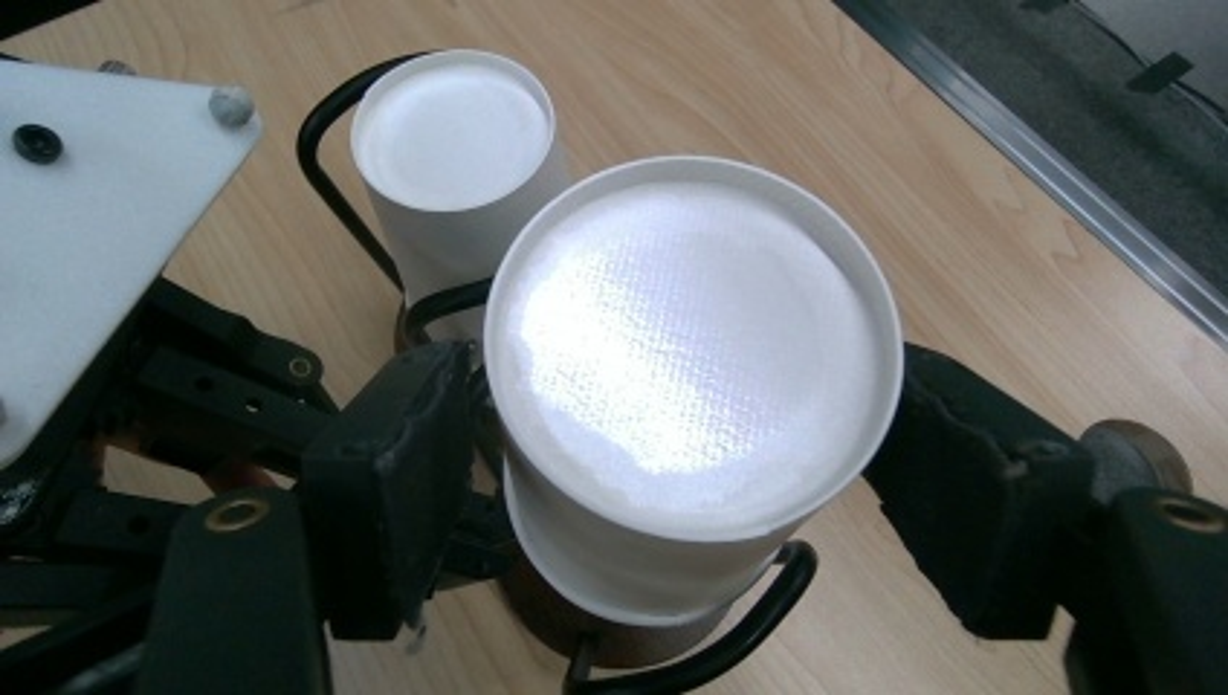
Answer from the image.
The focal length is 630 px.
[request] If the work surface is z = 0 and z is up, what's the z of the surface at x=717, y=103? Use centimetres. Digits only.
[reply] 0.0
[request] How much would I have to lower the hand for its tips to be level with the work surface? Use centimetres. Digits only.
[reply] 17.4
